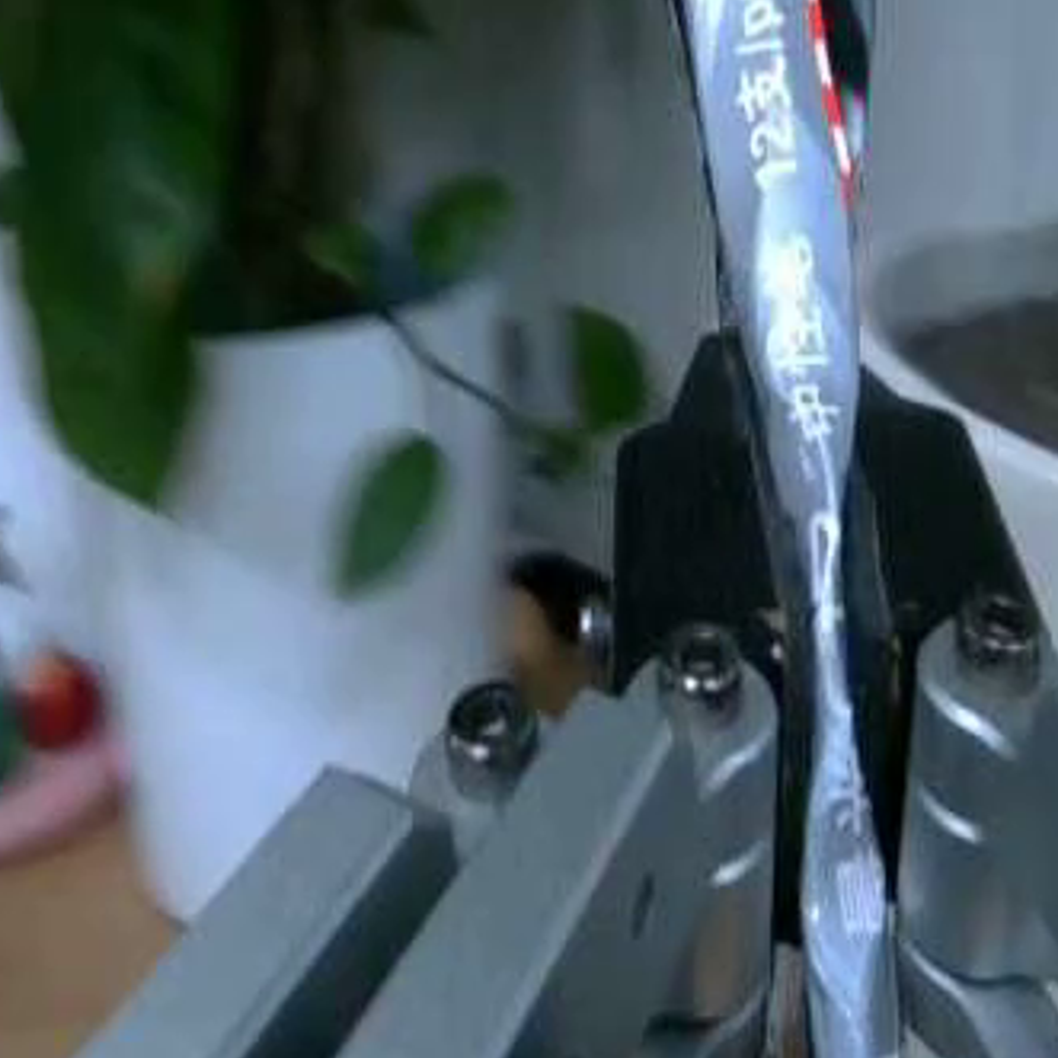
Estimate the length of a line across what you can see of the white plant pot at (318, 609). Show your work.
True span ≈ 32.0 cm
Edge pixels: (107, 643), (496, 582)
Apparent span = √((496 - 107)² + (643 - 582)²) = 394 px
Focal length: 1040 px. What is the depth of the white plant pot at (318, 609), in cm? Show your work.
Depth = focal length · true span / apparent span = 1040 · 32.0 / 394 = 84.5 cm
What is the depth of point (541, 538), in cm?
130.1
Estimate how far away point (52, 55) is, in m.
0.594
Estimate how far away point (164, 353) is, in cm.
62.5
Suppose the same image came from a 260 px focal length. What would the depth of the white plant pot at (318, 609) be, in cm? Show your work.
Depth = focal length · true span / apparent span = 260 · 32.0 / 394 = 21.1 cm
